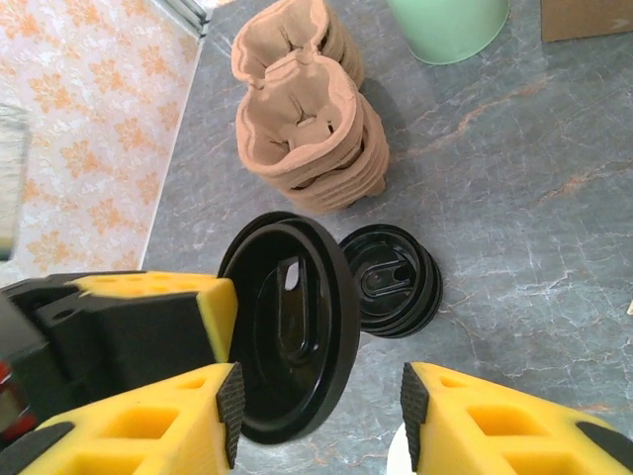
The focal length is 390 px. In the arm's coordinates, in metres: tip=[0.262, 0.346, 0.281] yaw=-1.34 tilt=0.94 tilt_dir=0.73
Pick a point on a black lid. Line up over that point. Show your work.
Black lid: pixel (397, 272)
Spot straight below the gripper: (501, 371)
Offset right in the image ~ -0.058 m
Offset up in the image ~ 0.075 m
Image right, in the arm's axes = (cos(yaw), sin(yaw)) = (cos(-1.34), sin(-1.34)) = (0.229, -0.973)
Image up, in the arm's axes = (-sin(yaw), cos(yaw)) = (0.973, 0.229)
Move = offset right * image right + offset up * image up = -0.058 * (0.229, -0.973) + 0.075 * (0.973, 0.229) = (0.060, 0.074) m
New position = tip + move = (0.262, 0.346) + (0.060, 0.074) = (0.322, 0.420) m
Distance to move = sqrt(0.060**2 + 0.074**2) = 0.095 m
Already lined up (within 0.02 m)? 0.095 >= 0.02, so no
